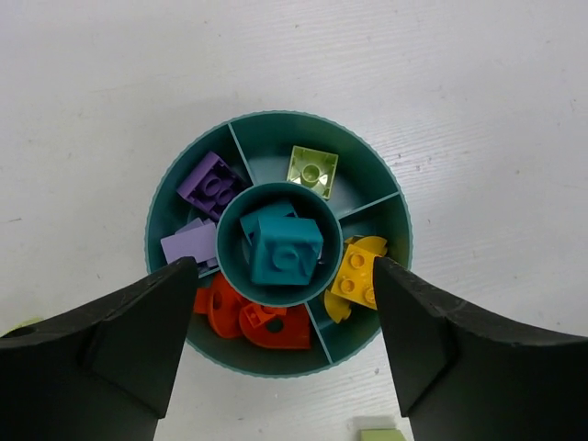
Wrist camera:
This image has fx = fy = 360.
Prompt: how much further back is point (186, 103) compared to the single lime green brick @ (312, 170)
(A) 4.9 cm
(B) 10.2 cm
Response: A

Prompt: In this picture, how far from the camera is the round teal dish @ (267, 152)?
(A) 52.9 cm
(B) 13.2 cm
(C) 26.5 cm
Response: C

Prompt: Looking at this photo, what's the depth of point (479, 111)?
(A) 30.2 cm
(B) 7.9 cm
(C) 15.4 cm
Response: A

